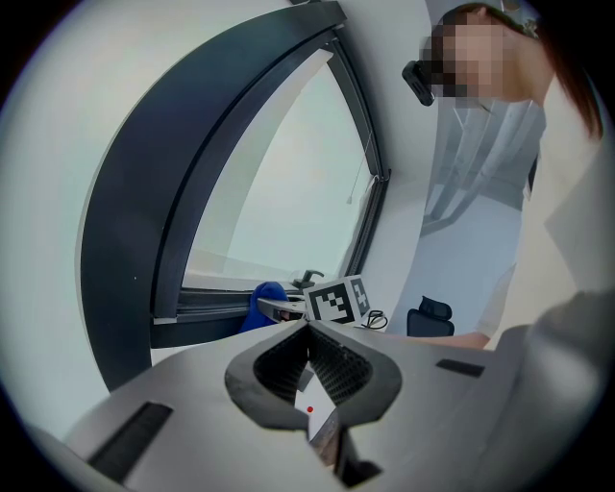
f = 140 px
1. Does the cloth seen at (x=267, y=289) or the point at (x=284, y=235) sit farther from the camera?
The point at (x=284, y=235)
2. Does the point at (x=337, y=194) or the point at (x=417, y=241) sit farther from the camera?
The point at (x=417, y=241)
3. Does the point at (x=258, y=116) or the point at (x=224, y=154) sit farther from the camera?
The point at (x=258, y=116)
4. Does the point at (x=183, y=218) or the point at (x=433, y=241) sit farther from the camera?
The point at (x=433, y=241)
